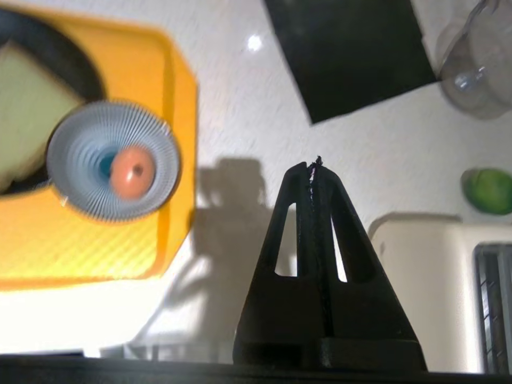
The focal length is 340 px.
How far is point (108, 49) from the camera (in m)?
0.383
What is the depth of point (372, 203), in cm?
45.6
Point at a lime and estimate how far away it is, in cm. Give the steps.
Location: (491, 190)
Endpoints: (488, 213), (494, 168)
Size in the image = √((494 - 488)² + (213 - 168)²) = 45 px
True size ≈ 6.5 cm
Distance = focal length × true size / size in the image = 340 × 6.5 / 45 = 49.1 cm
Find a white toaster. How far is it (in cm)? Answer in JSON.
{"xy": [467, 288], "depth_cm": 31.4}
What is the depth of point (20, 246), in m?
0.340
